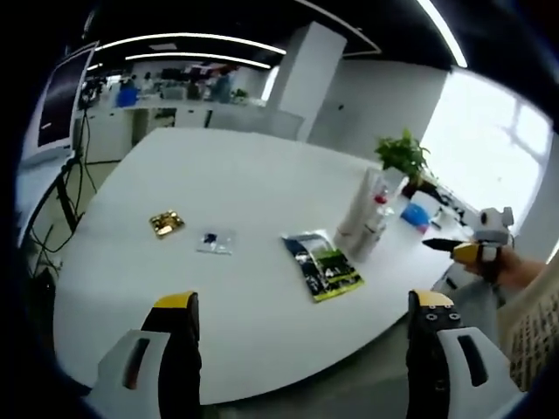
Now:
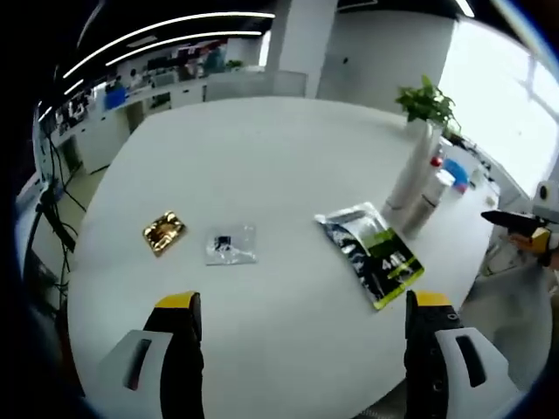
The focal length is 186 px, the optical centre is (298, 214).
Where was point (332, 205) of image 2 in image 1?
[296, 227]
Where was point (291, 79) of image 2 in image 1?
[287, 121]
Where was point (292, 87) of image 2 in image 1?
[286, 128]
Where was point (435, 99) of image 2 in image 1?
[412, 149]
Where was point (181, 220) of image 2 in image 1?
[181, 218]
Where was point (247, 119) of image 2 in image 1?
[242, 152]
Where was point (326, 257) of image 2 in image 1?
[283, 262]
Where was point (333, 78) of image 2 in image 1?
[327, 122]
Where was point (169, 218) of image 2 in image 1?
[172, 215]
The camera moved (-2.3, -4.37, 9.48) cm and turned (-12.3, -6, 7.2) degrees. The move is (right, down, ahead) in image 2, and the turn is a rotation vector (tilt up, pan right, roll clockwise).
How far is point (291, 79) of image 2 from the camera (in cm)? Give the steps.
In image 1: (287, 121)
Lens distortion: too large to triangulate
Depth ≈ 149.2 cm
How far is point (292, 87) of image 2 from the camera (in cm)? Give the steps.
In image 1: (286, 128)
Lens distortion: too large to triangulate
Depth ≈ 155.4 cm
